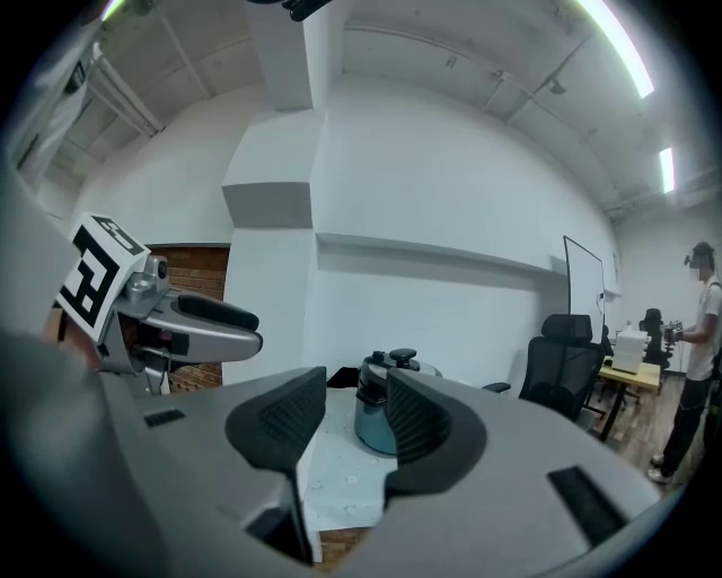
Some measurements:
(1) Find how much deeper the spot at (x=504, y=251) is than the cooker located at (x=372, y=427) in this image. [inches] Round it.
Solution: 19
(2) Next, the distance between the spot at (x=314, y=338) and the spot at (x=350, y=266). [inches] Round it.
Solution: 16
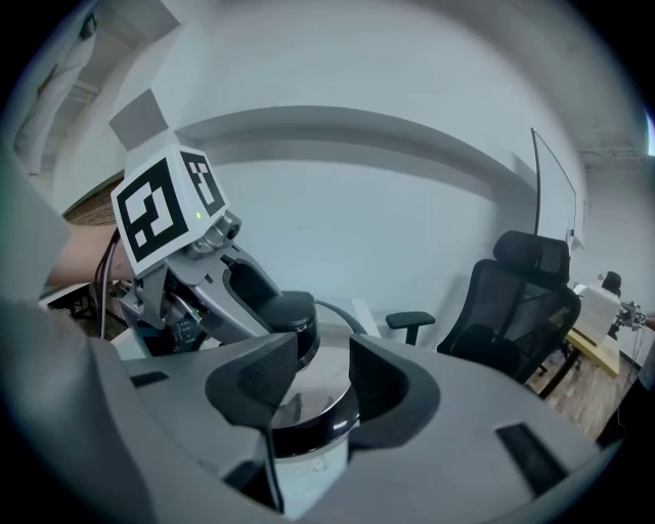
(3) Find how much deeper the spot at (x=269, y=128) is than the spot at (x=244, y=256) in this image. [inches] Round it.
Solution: 14
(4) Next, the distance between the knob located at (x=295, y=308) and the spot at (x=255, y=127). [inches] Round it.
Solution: 30
